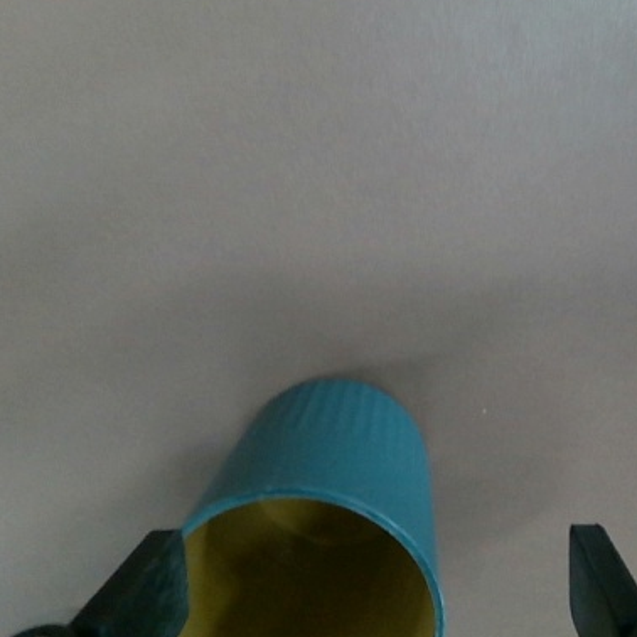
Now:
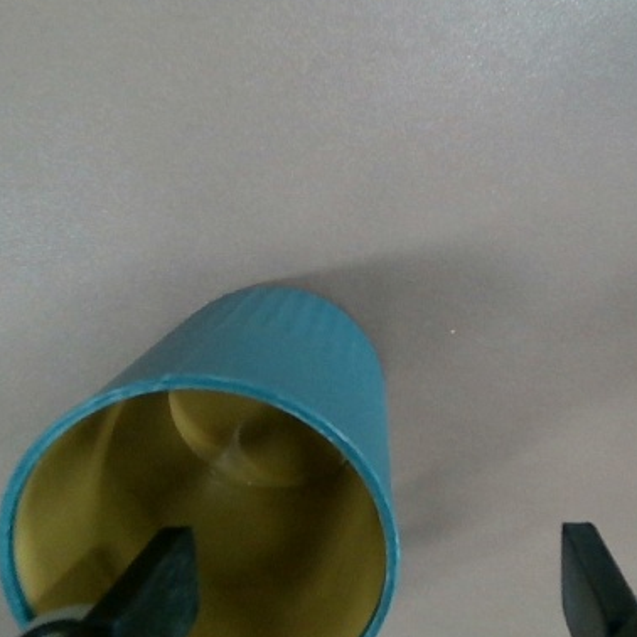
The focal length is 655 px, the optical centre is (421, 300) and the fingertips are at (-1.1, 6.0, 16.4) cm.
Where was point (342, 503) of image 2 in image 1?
[395, 562]
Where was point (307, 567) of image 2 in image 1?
[369, 619]
